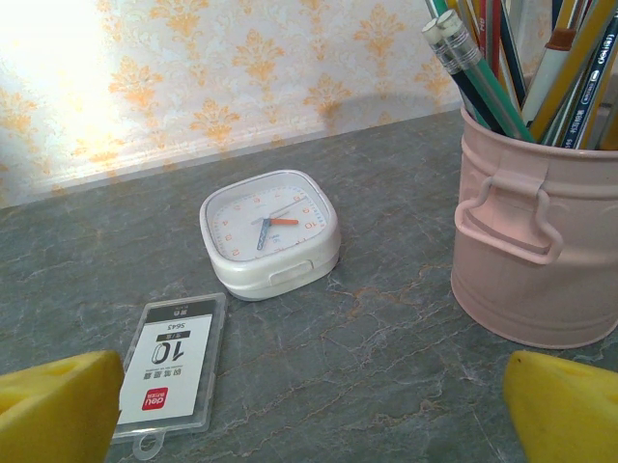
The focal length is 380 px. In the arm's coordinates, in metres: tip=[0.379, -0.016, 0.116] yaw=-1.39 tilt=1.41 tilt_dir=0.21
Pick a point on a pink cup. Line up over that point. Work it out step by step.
Pink cup: pixel (536, 261)
Going straight down, the gripper lands: below the picture
Gap right in the picture ≈ 0.092 m
Gap up in the picture ≈ 0.069 m
Picture right, in the arm's axes = (cos(yaw), sin(yaw)) = (cos(-1.39), sin(-1.39)) = (0.180, -0.984)
Picture up, in the arm's axes = (-sin(yaw), cos(yaw)) = (0.984, 0.180)
Move = gap right × picture right + gap up × picture up = 0.092 × (0.180, -0.984) + 0.069 × (0.984, 0.180) = (0.084, -0.078) m
New position = tip + move = (0.379, -0.016) + (0.084, -0.078) = (0.463, -0.094) m
Length of the move = √(0.084² + (-0.078)²) = 0.115 m
Lined up already (within 0.02 m)? 0.115 ≥ 0.02, so no
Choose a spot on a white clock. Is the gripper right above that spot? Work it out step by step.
White clock: pixel (271, 232)
Going straight down, the gripper lands: below the picture
Gap right in the picture ≈ -0.040 m
Gap up in the picture ≈ 0.155 m
Picture right, in the arm's axes = (cos(yaw), sin(yaw)) = (cos(-1.39), sin(-1.39)) = (0.180, -0.984)
Picture up, in the arm's axes = (-sin(yaw), cos(yaw)) = (0.984, 0.180)
Move = gap right × picture right + gap up × picture up = -0.040 × (0.180, -0.984) + 0.155 × (0.984, 0.180) = (0.145, 0.067) m
New position = tip + move = (0.379, -0.016) + (0.145, 0.067) = (0.524, 0.051) m
Length of the move = √(0.145² + 0.067²) = 0.160 m
Lined up (within 0.02 m)? 0.160 ≥ 0.02, so no
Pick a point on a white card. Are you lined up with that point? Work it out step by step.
White card: pixel (172, 374)
Going straight down, the gripper lands: below the picture
Gap right in the picture ≈ -0.094 m
Gap up in the picture ≈ 0.067 m
Picture right, in the arm's axes = (cos(yaw), sin(yaw)) = (cos(-1.39), sin(-1.39)) = (0.180, -0.984)
Picture up, in the arm's axes = (-sin(yaw), cos(yaw)) = (0.984, 0.180)
Move = gap right × picture right + gap up × picture up = -0.094 × (0.180, -0.984) + 0.067 × (0.984, 0.180) = (0.049, 0.105) m
New position = tip + move = (0.379, -0.016) + (0.049, 0.105) = (0.428, 0.089) m
Length of the move = √(0.049² + 0.105²) = 0.116 m
Lined up (within 0.02 m)? 0.116 ≥ 0.02, so no
